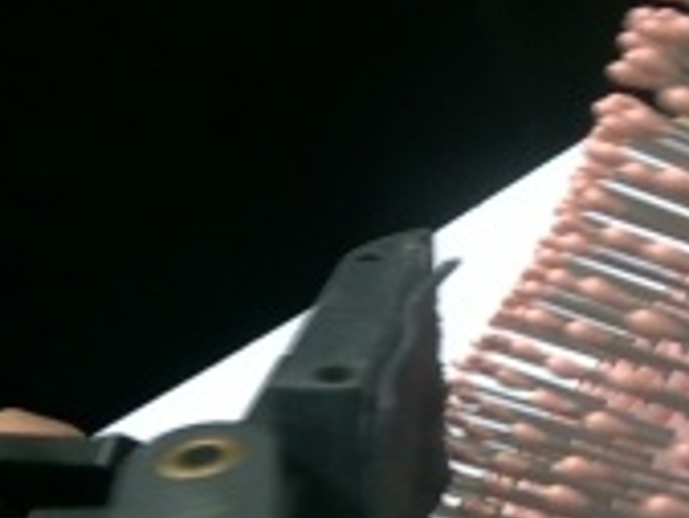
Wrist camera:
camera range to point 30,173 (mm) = 1116
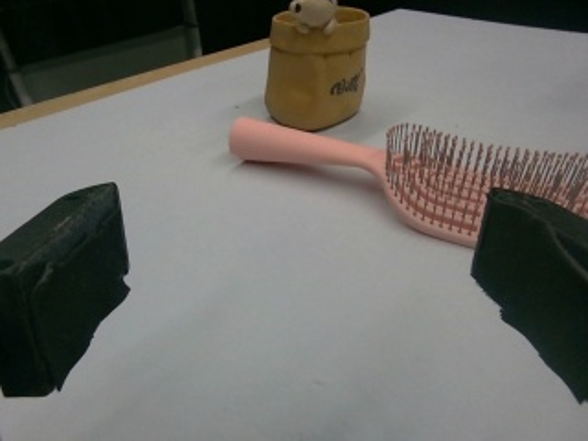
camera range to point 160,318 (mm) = 178
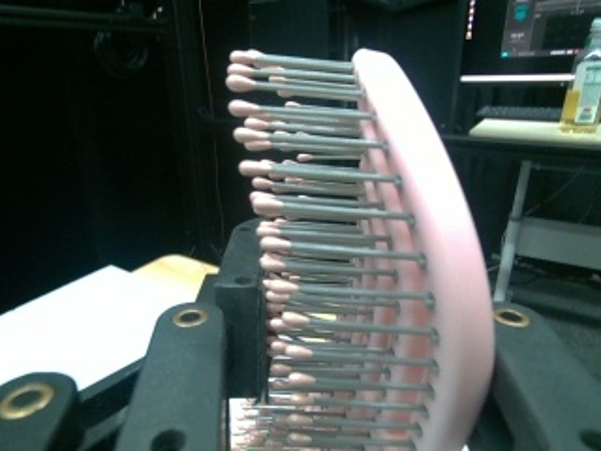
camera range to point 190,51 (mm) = 1240
